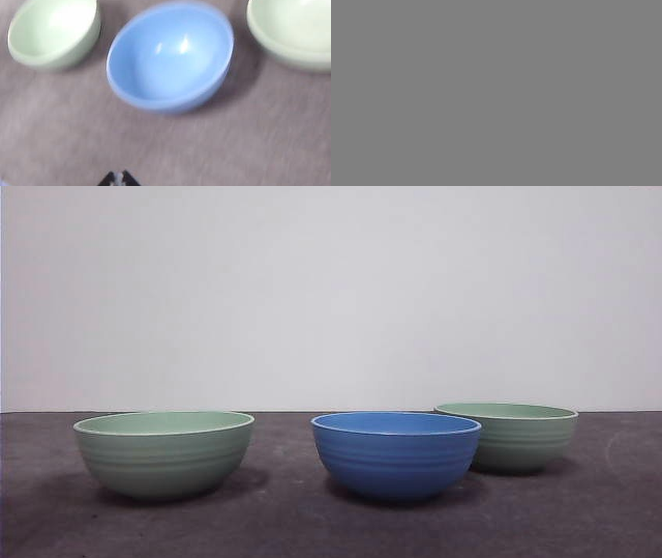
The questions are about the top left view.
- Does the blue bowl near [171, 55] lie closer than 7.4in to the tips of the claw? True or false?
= false
